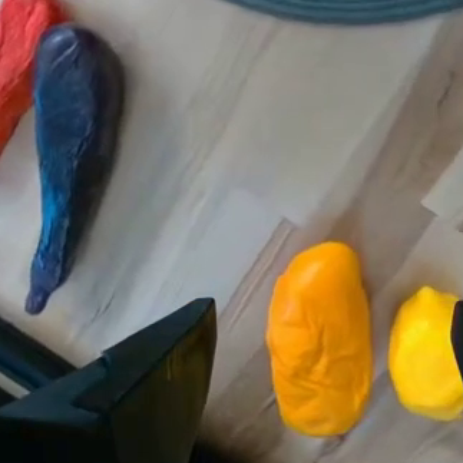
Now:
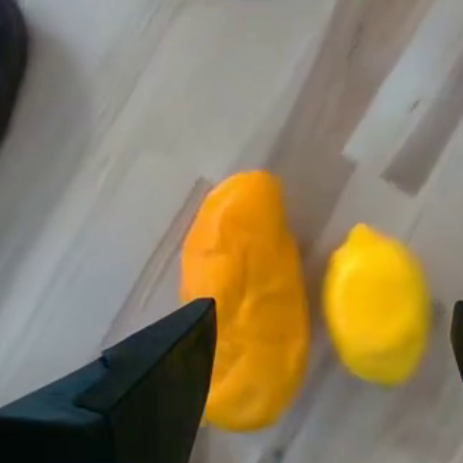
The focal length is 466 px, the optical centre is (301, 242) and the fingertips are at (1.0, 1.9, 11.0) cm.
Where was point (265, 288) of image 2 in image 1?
[339, 352]
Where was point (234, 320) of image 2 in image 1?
[310, 374]
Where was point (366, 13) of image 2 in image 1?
[461, 59]
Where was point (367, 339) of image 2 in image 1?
[423, 396]
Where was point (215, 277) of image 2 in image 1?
[295, 345]
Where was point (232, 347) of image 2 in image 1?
[309, 390]
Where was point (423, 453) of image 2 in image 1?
[462, 450]
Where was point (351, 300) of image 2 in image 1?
[413, 363]
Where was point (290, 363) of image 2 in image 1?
[355, 404]
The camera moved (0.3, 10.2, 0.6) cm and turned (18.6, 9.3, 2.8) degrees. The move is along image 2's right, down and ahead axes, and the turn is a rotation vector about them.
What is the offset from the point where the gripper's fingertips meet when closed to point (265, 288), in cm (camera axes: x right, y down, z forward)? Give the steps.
Match in image 1: (339, 352)
Lens distortion: small
With the camera's turn undone = (339, 352) rotated by (-18.6, -9.3, -2.8) degrees = (273, 531)
Disparity in y = 531 − 288 = 243 px
Pixels from centre = 531 − 242 = 289 px
Depth = (focal length × move down − pixels from centre × move ahead) / disparity = (466 × 10.2 − 289 × 0.6) / 243 = (4753.2 − 173.4) / 243 = 4579.8 / 243 = 18.8 cm
Right of the camera = (x − centre x) × depth / focal length = (265 − 301) × 18.8 / 466 = -1.5 cm
Down from the camera = (y − centre y) × depth / focal length = (288 − 242) × 18.8 / 466 = 1.9 cm
Offset = (right, down, depth) − fingertips = (-1.5, 1.9, 18.8) − (1.0, 1.9, 11.0) = (-2.5, 0.0, 7.8) cm
If I closed now, would that point be between the fingertips? no
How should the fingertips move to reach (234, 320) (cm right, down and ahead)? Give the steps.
Match in image 1: (310, 374)
Lens distortion: small
With the camera's turn undone = (310, 374) rotated by (-18.6, -9.3, -2.8) degrees = (240, 565)
Disparity in y = 565 − 320 = 245 px
Pixels from centre = 565 − 242 = 323 px
Depth = (focal length × move down − pixels from centre × move ahead) / disparity = (466 × 10.2 − 323 × 0.6) / 245 = (4753.2 − 193.8) / 245 = 4559.4 / 245 = 18.6 cm
Right of the camera = (x − centre x) × depth / focal length = (234 − 301) × 18.6 / 466 = -2.7 cm
Down from the camera = (y − centre y) × depth / focal length = (320 − 242) × 18.6 / 466 = 3.1 cm
Offset = (right, down, depth) − fingertips = (-2.7, 3.1, 18.6) − (1.0, 1.9, 11.0) = (-3.7, 1.2, 7.6) cm
If I closed now, would that point be between the fingertips? no
